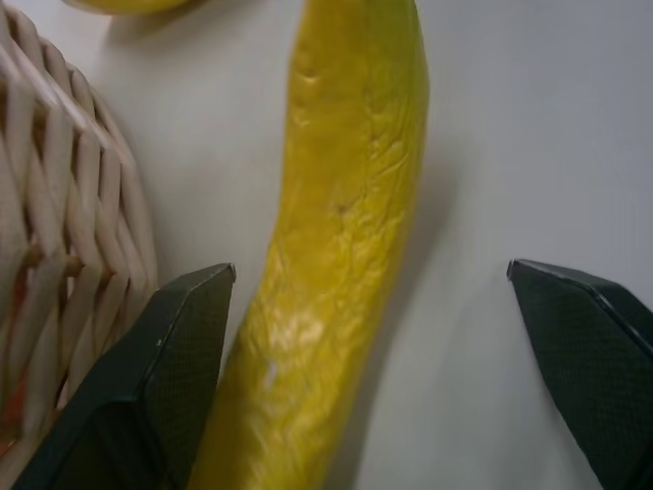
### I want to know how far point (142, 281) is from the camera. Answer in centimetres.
10.2 centimetres.

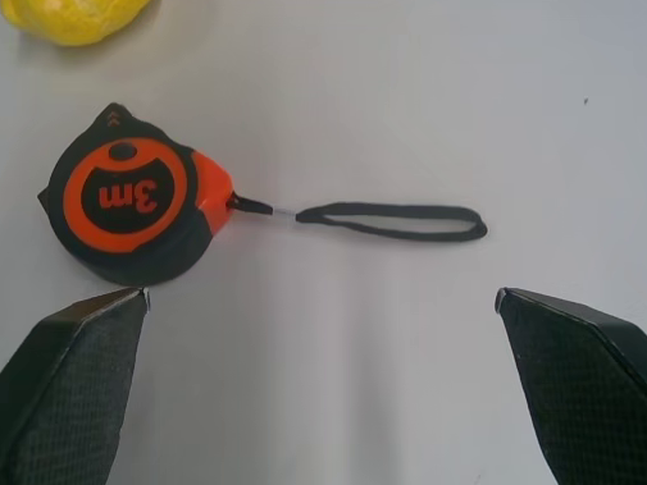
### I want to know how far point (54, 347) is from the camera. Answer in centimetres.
6.6 centimetres.

